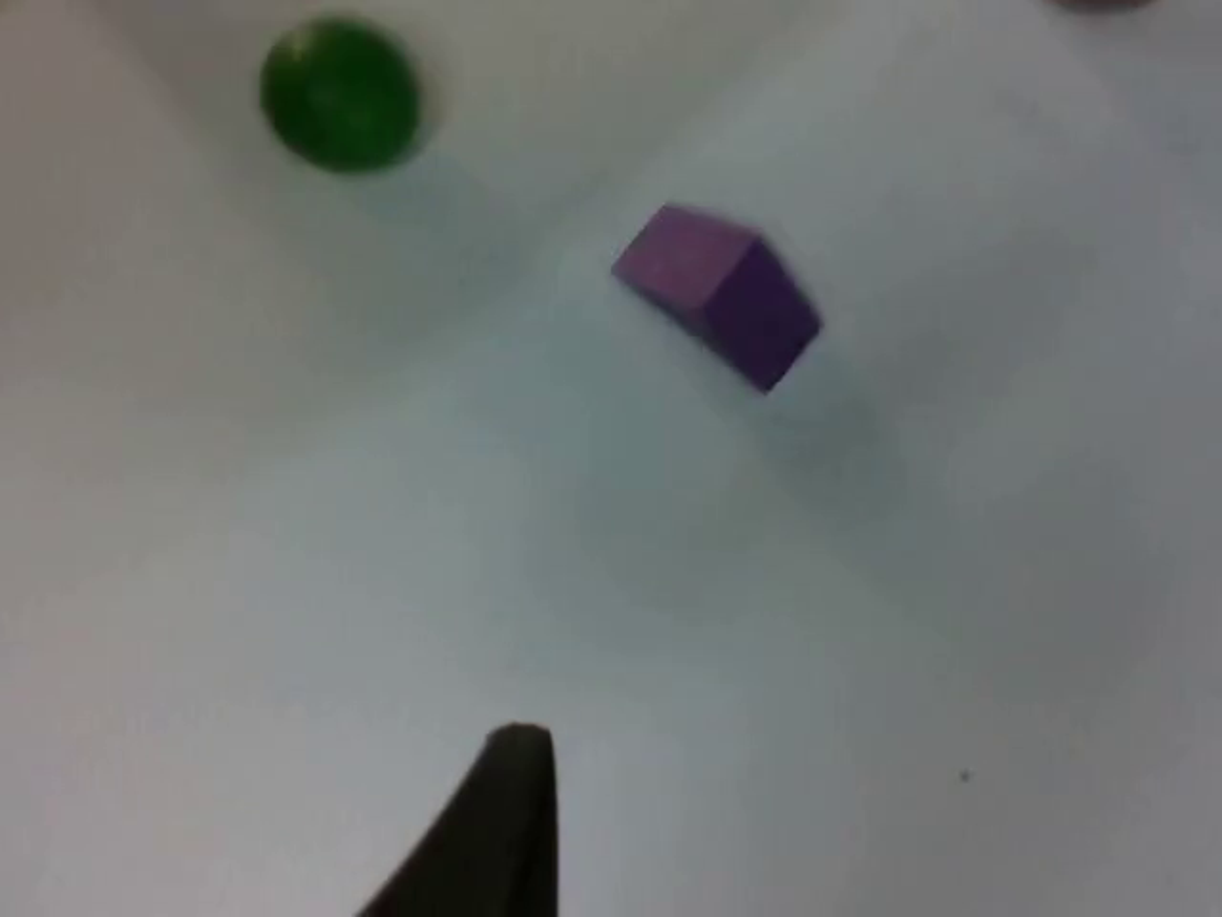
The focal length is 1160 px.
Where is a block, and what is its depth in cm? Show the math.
Pixel: (707, 268)
Endpoints: (648, 224), (805, 348)
Size in pixels = sqrt((805 - 648)^2 + (348 - 224)^2) = 200 px
Actual size: about 5.8 cm
Depth = focal length * actual size / size in pixels = 1160 * 5.8 / 200 = 33.6 cm
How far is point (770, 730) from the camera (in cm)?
32.7
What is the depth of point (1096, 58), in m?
0.354
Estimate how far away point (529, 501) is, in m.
0.329
